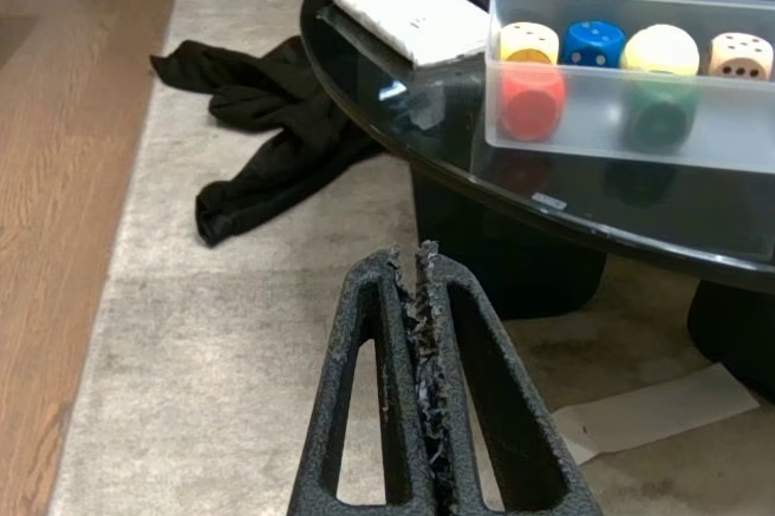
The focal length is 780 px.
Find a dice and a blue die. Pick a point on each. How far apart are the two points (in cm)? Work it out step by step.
Dice: pixel (738, 50), depth ≈ 64.4 cm
Blue die: pixel (597, 41), depth ≈ 65.4 cm
Difference in the image plane ≈ 11.5 cm
Depth difference = 65.4 - 64.4 = 1.0 cm
Distance = √(difference in the image plane² + depth difference²) = √(11.5² + 1.0²) = 11.5 cm
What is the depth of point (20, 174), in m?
1.349
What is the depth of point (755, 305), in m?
0.899
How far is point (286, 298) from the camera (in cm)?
110.6
